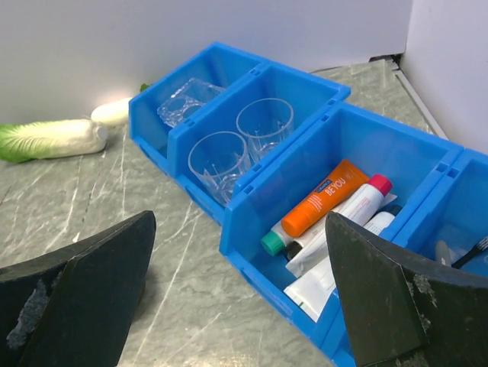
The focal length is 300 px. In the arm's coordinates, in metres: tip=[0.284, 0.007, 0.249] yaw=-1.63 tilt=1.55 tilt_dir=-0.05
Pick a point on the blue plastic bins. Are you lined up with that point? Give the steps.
Blue plastic bins: at (252, 206)
Going straight down, the gripper lands at: (296, 318)
Gap right in the image: about -0.035 m
Gap up in the image: about 0.115 m
Image right, in the arm's axes = (cos(yaw), sin(yaw)) = (cos(-1.63), sin(-1.63)) = (-0.059, -0.998)
Image up, in the arm's axes = (-sin(yaw), cos(yaw)) = (0.998, -0.059)
Move = gap right * image right + gap up * image up = -0.035 * (-0.059, -0.998) + 0.115 * (0.998, -0.059) = (0.117, 0.028) m
New position = tip + move = (0.284, 0.007) + (0.117, 0.028) = (0.401, 0.035) m
Length of the move = sqrt(0.117^2 + 0.028^2) = 0.120 m
Lined up (within 0.02 m)? 0.120 >= 0.02, so no
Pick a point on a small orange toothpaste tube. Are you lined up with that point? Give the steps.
Small orange toothpaste tube: at (327, 198)
Going straight down, the gripper lands at: (296, 318)
Gap right in the image: about 0.051 m
Gap up in the image: about 0.143 m
Image right, in the arm's axes = (cos(yaw), sin(yaw)) = (cos(-1.63), sin(-1.63)) = (-0.059, -0.998)
Image up, in the arm's axes = (-sin(yaw), cos(yaw)) = (0.998, -0.059)
Move = gap right * image right + gap up * image up = 0.051 * (-0.059, -0.998) + 0.143 * (0.998, -0.059) = (0.140, -0.059) m
New position = tip + move = (0.284, 0.007) + (0.140, -0.059) = (0.424, -0.052) m
Length of the move = sqrt(0.140^2 + (-0.059)^2) = 0.152 m
Lined up (within 0.02 m)? 0.152 >= 0.02, so no
